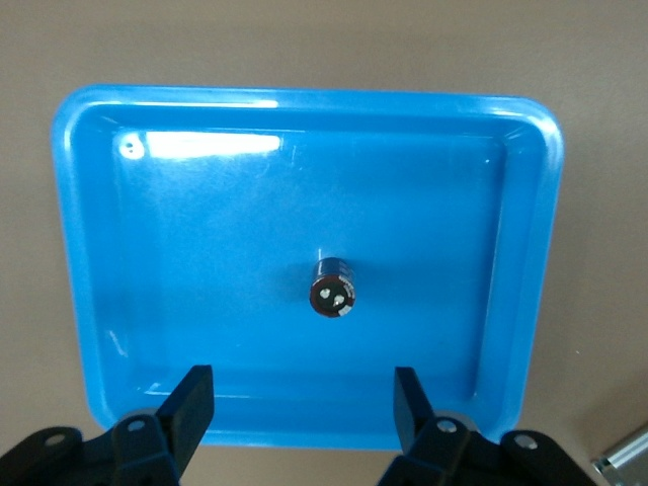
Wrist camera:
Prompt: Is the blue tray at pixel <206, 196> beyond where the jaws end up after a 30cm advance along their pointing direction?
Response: No

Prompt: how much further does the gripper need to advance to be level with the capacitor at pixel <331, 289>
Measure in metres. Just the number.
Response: 0.097

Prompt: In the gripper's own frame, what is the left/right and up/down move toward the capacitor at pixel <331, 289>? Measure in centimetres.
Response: right 1.3, up 2.6

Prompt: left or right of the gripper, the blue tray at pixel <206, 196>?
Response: left

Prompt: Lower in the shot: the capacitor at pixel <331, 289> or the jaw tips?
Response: The jaw tips

